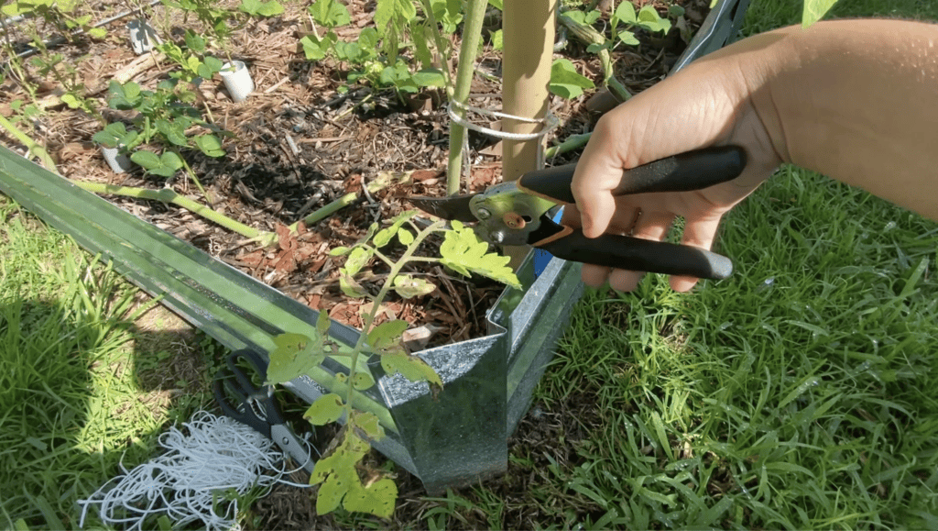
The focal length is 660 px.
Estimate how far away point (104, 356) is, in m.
0.619
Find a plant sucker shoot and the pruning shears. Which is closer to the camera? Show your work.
Plant sucker shoot: pixel (380, 346), depth ≈ 37.4 cm
Pruning shears: pixel (608, 250), depth ≈ 45.5 cm
Comparison: 37.4 < 45.5
Closer to the camera: plant sucker shoot
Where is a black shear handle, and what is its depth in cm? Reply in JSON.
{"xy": [649, 174], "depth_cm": 41.6}
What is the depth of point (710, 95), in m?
0.440
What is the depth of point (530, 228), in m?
0.457
